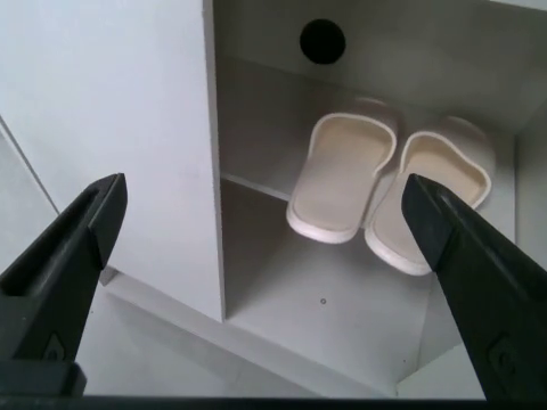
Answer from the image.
Judging from the image, how far is the spot at pixel (447, 42) from the spot at pixel (86, 18)? I need it in centimeters. A rough figure will do. Answer in JSON.

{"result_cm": 36}

Judging from the image, how far is the spot at pixel (505, 171) from the spot at pixel (354, 221)? I need it in centimeters. A rough figure will do. Answer in JSON.

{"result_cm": 18}

Judging from the image, how far is the spot at pixel (63, 58) from the spot at pixel (299, 196)? I need it in centimeters. A rough figure will do. Answer in JSON.

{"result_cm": 24}

Going by depth from the camera, is the spot at pixel (447, 42) the nearer one relative to the spot at pixel (283, 249)? Answer in JSON.

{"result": true}

